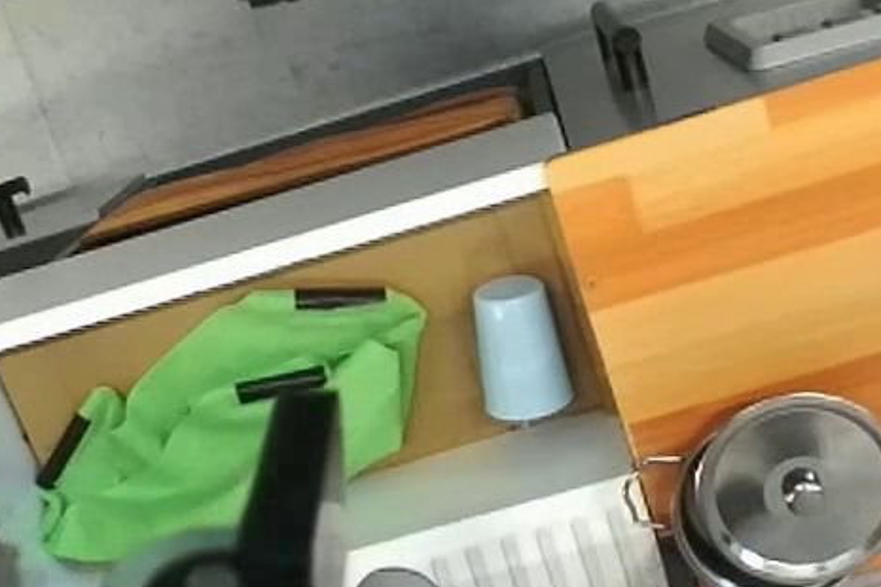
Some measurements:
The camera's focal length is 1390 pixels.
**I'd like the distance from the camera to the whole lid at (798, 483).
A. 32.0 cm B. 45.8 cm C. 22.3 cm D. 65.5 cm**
D.

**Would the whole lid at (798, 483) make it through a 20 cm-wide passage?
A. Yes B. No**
A.

